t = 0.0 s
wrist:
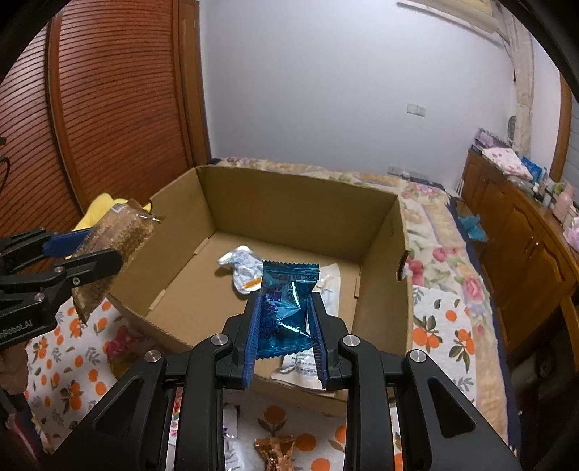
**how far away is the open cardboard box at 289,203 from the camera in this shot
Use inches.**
12.2 inches.

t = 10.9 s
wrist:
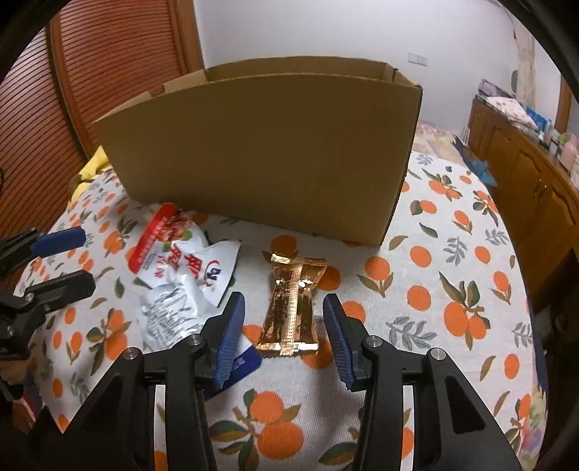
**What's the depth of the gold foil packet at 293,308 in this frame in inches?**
5.1 inches or so.

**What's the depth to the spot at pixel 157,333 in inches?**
Somewhere near 4.8 inches.

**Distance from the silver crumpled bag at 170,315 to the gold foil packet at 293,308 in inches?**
That's roughly 3.2 inches.

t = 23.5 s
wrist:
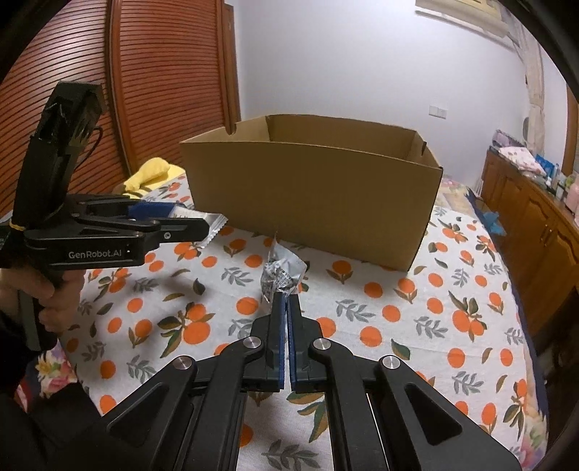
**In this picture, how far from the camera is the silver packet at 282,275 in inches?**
The depth is 5.5 inches.

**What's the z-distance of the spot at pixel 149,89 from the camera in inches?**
The depth is 25.7 inches.

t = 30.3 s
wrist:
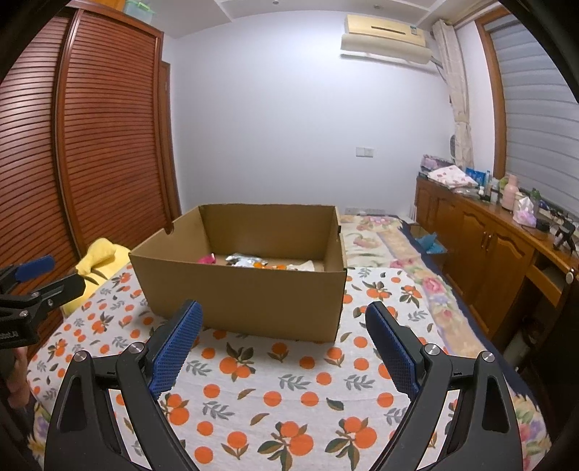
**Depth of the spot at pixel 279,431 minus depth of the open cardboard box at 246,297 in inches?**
Approximately -3.7 inches.

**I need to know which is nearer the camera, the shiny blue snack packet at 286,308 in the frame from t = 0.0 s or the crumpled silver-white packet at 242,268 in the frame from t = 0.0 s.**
The shiny blue snack packet is closer.

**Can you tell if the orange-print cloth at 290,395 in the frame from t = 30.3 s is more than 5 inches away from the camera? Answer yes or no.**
Yes.

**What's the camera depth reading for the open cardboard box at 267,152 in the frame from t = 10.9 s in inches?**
Depth: 5.2 inches.

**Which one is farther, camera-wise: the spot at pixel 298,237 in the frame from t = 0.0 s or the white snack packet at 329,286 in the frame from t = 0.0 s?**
The spot at pixel 298,237 in the frame from t = 0.0 s is deeper.

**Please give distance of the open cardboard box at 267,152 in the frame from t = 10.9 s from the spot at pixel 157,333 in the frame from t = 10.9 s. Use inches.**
It comes to 5.4 inches.

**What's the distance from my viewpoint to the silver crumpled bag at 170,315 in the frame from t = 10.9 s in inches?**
Roughly 5.0 inches.

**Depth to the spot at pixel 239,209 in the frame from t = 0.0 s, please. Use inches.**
It's about 13.7 inches away.

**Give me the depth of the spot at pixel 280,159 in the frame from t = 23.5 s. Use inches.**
That's 8.1 inches.

